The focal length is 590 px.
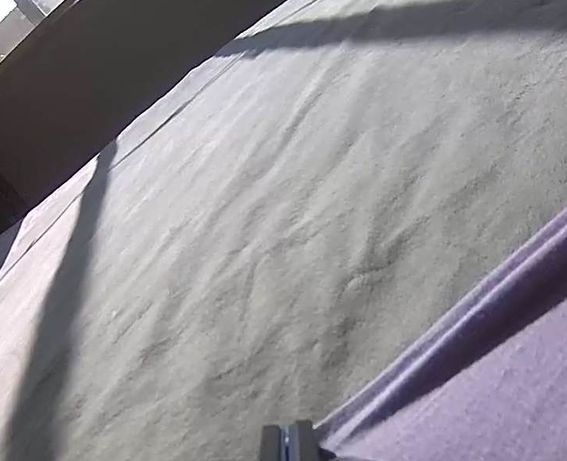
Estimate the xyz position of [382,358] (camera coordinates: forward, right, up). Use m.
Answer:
(0.158, 0.027, -0.035)

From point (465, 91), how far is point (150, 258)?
0.221 meters

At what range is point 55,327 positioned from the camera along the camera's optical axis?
1.361ft

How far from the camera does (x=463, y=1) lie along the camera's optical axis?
395 millimetres

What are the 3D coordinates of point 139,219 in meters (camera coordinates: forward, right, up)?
(0.483, -0.120, 0.010)

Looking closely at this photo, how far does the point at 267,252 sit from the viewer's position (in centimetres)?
26.2

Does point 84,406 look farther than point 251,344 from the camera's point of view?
Yes

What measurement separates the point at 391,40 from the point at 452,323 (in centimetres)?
32.0

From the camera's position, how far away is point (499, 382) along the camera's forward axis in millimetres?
124

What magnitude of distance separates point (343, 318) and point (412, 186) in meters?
0.067

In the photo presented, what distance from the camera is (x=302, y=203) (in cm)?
28.3

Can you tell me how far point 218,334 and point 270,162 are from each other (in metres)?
0.157

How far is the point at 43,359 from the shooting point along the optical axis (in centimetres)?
37.3

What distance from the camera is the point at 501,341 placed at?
134mm

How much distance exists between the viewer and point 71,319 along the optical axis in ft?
1.300

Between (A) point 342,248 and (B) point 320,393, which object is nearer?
(B) point 320,393

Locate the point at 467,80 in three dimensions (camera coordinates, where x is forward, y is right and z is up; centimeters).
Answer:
(27.3, 8.9, 7.5)

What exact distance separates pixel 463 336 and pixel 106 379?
0.632 feet

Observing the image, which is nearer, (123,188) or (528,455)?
(528,455)

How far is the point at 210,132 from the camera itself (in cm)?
59.0

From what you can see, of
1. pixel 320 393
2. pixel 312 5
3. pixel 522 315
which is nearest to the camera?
pixel 522 315

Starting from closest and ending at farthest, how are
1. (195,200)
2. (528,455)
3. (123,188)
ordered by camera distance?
(528,455) < (195,200) < (123,188)

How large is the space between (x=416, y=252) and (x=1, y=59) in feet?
8.689
